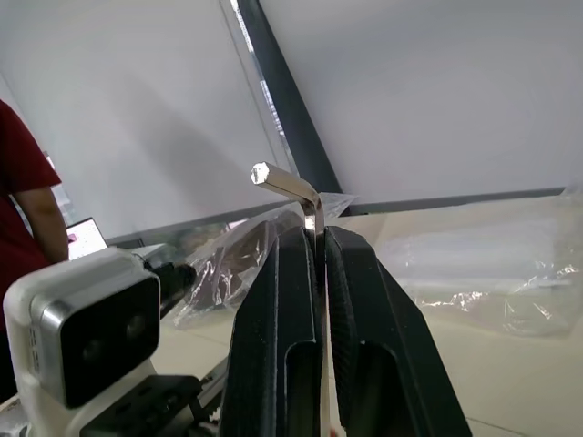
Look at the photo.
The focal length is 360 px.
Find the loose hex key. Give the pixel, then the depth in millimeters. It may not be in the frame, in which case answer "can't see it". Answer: x=293, y=186, 86 millimetres
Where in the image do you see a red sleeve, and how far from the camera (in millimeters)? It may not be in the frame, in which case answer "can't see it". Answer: x=25, y=169, 880 millimetres
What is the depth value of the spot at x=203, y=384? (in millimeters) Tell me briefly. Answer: 154 millimetres or so.
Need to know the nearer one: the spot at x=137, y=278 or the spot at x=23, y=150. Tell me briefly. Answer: The closer one is the spot at x=137, y=278.
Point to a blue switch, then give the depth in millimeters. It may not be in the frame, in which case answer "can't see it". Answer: can't see it
